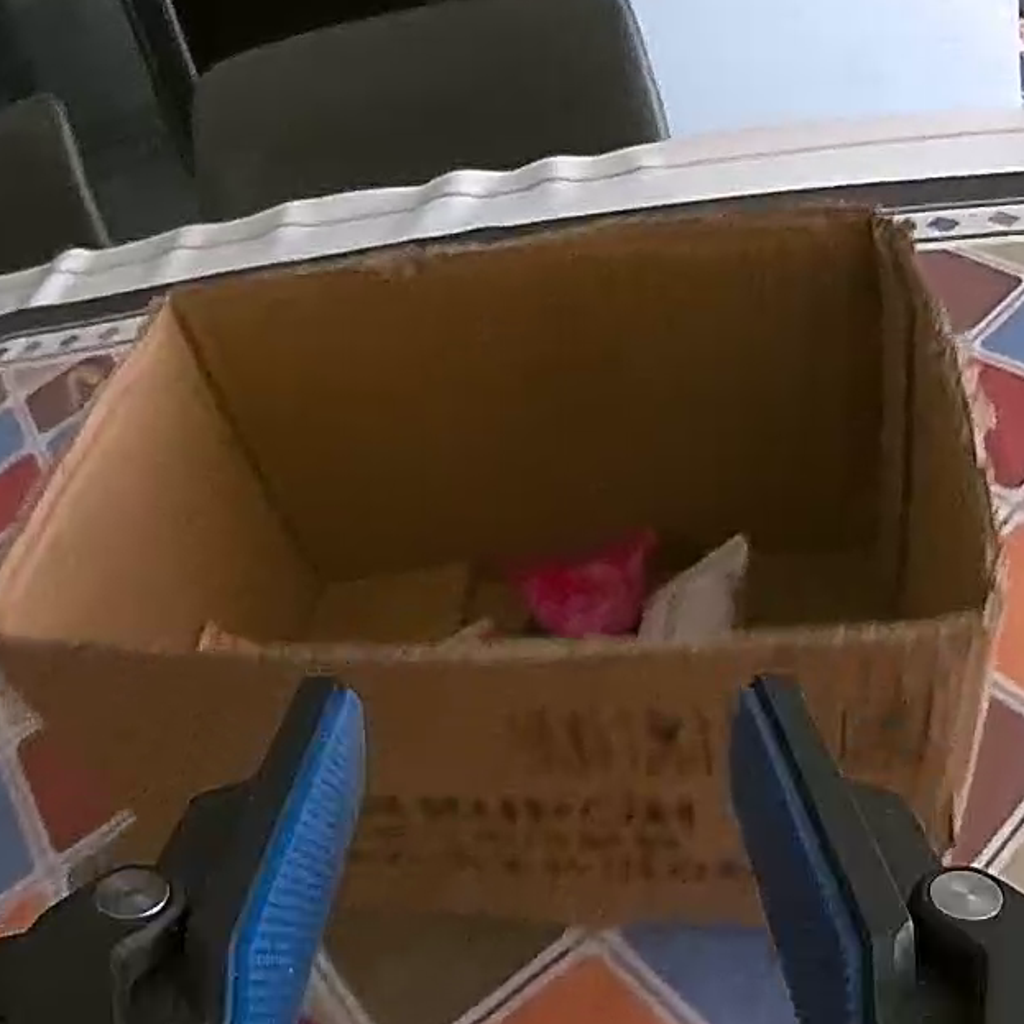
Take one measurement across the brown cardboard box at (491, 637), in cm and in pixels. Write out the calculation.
True span ≈ 19.0 cm
Edge pixels: (475, 245), (503, 912)
Span in the image = √((503 - 475)² + (912 - 245)²) = 668 px
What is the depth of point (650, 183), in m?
0.641
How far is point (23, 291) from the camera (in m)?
0.759
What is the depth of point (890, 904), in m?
0.075
